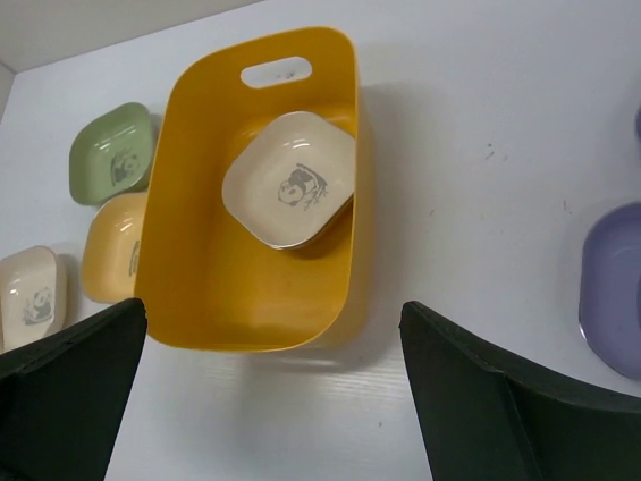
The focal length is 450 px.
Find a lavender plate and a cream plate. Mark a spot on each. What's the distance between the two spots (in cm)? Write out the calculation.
Lavender plate: at (609, 311), depth ≈ 36.1 cm
Cream plate: at (289, 183), depth ≈ 50.6 cm
Difference in the image plane ≈ 29.1 cm
Depth difference = 50.6 - 36.1 = 14.5 cm
Straight-line distance = sqrt(difference in the image plane^2 + depth difference^2) = sqrt(29.1^2 + 14.5^2) = 32.5 cm
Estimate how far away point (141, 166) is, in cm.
62.3
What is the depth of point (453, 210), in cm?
43.9
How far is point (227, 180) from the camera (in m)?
0.504
